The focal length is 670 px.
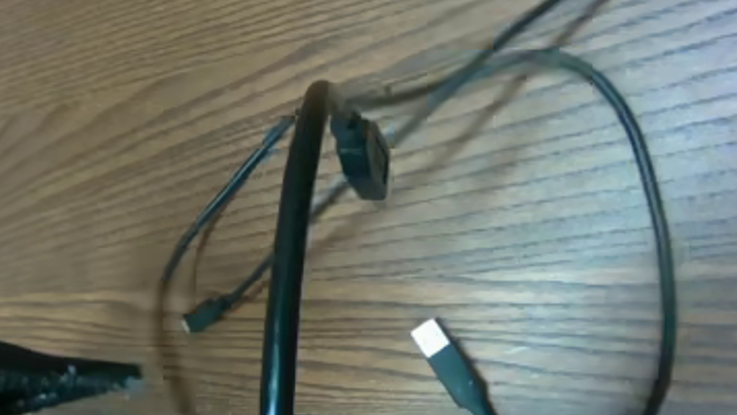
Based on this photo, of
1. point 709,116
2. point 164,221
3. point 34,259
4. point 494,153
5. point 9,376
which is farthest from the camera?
point 34,259

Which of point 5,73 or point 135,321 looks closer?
point 135,321

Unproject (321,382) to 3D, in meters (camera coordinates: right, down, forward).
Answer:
(-0.024, 0.086, 0.326)

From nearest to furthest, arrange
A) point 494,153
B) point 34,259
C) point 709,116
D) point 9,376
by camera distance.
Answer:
point 9,376 < point 709,116 < point 494,153 < point 34,259

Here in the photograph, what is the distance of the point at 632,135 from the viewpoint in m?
0.277

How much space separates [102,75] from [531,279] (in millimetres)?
274

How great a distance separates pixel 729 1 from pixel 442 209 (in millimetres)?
133

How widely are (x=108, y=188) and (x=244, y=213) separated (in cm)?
9.9

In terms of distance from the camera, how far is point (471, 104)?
0.303m

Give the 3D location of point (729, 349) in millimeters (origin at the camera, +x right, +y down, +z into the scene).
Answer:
(132, 53, 262)

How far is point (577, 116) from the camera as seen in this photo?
286 mm

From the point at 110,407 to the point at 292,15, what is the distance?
0.811ft

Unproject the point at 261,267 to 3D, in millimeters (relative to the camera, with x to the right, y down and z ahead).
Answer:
(-56, 31, 342)

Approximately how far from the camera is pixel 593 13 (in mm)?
285

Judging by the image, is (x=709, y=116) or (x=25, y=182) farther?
(x=25, y=182)

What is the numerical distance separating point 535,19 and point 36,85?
310mm

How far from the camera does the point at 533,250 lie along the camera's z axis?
0.951 feet

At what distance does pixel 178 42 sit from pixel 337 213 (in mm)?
140

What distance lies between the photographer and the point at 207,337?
354mm

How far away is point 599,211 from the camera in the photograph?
0.281 meters

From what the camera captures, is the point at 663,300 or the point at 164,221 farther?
the point at 164,221

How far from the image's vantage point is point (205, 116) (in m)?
0.359

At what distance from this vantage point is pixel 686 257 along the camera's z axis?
0.268 meters
